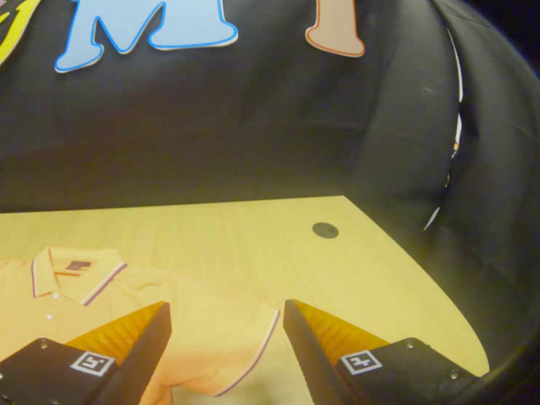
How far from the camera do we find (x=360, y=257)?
376 millimetres

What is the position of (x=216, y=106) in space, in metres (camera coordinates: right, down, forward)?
(-0.088, -0.195, 0.375)

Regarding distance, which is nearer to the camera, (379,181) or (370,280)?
(370,280)

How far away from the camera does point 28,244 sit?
25.8 cm

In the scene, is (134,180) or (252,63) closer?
(252,63)

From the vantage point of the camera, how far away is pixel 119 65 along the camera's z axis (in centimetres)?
26.9

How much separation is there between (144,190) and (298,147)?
337mm

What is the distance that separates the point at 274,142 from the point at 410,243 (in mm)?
505

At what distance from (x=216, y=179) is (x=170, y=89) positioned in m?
0.222

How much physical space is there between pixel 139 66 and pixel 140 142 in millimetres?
164

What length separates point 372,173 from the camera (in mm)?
542

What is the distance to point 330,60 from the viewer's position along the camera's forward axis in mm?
371

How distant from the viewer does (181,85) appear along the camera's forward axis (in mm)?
331

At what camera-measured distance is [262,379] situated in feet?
0.568

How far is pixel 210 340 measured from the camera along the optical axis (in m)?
0.211

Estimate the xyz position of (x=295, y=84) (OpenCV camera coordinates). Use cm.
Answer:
(5.9, -25.1, 38.9)

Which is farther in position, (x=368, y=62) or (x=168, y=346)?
(x=368, y=62)

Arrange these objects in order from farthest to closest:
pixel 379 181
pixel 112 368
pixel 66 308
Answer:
pixel 379 181
pixel 66 308
pixel 112 368

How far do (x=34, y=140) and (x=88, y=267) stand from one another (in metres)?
0.328

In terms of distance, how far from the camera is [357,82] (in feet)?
1.362

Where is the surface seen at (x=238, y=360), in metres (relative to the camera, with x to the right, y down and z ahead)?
(-0.024, 0.189, 0.192)

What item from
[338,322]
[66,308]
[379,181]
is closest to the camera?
[338,322]

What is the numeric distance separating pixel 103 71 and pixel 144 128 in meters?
0.154
